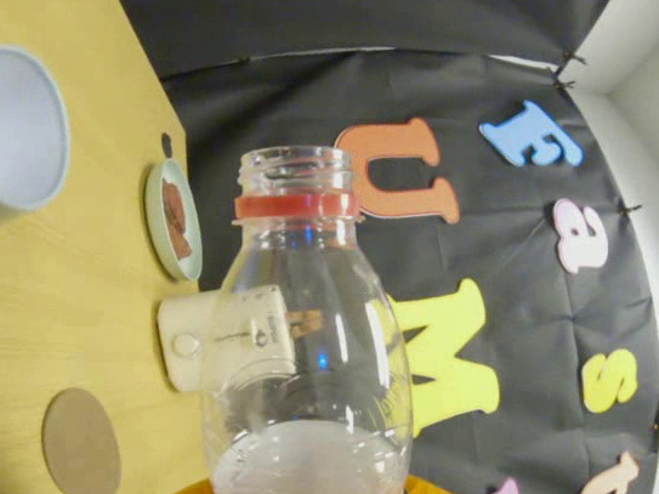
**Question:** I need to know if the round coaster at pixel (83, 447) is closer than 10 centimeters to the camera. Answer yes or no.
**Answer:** no

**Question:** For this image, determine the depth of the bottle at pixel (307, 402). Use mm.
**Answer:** 84 millimeters

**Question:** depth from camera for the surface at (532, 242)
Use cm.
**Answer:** 104.2 centimeters

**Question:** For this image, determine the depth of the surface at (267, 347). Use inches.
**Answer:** 3.4 inches

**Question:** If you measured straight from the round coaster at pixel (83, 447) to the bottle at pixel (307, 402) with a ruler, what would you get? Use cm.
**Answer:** 28.2 centimeters

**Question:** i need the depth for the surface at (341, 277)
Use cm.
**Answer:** 9.6 centimeters

